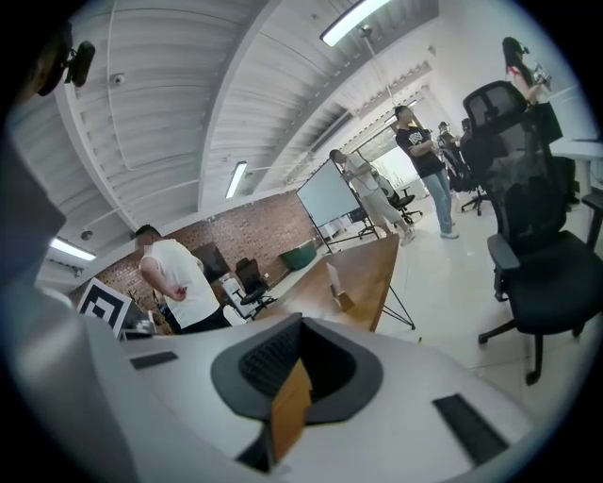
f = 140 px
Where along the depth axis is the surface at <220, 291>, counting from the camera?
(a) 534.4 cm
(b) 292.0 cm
(b)
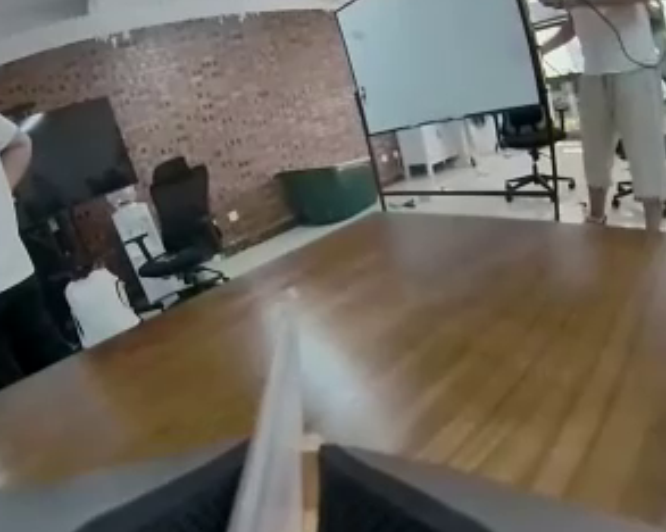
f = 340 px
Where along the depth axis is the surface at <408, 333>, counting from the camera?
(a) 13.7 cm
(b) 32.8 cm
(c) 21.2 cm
(b)
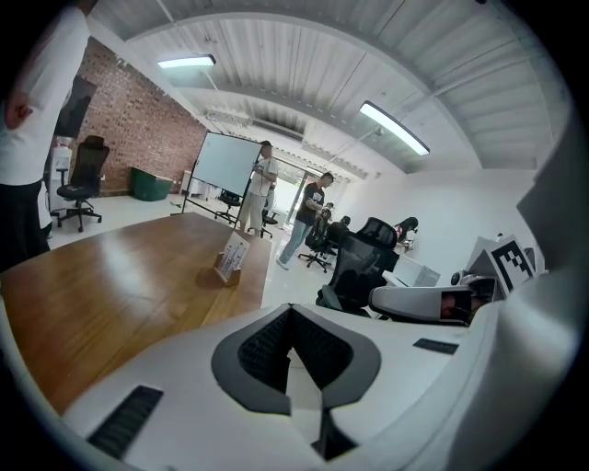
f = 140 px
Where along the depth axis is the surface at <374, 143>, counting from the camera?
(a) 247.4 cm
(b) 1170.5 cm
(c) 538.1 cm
(a)
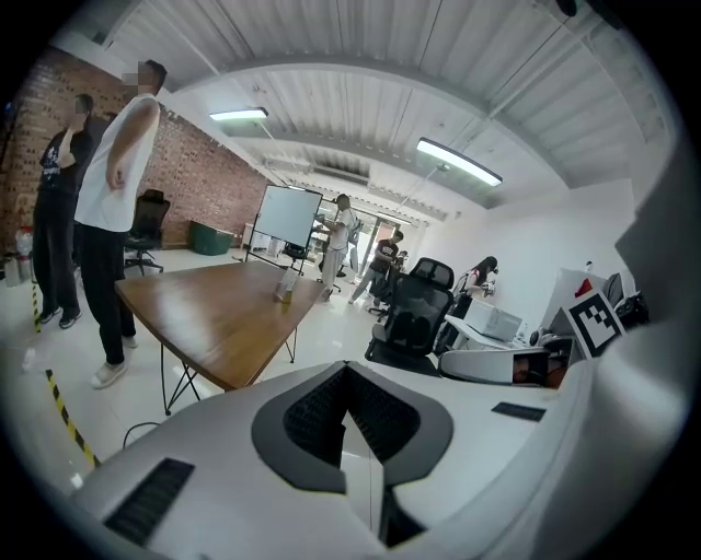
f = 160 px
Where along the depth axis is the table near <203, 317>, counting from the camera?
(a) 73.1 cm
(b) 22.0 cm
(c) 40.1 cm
(c)
